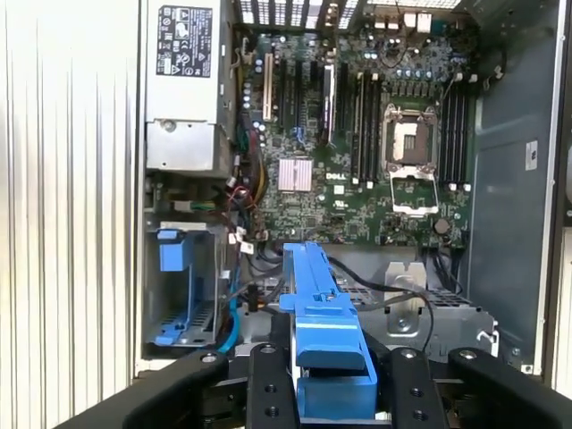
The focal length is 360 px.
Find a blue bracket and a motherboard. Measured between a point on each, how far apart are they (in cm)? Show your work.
Blue bracket: at (331, 341), depth ≈ 11.1 cm
Motherboard: at (360, 116), depth ≈ 48.6 cm
Offset in the image plane ≈ 20.1 cm
Depth offset = 48.6 − 11.1 = 37.5 cm
Straight-line distance = √(offset in the image plane² + depth offset²) = √(20.1² + 37.5²) = 42.5 cm
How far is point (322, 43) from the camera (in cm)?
48.1
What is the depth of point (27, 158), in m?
0.510
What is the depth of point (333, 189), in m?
0.495
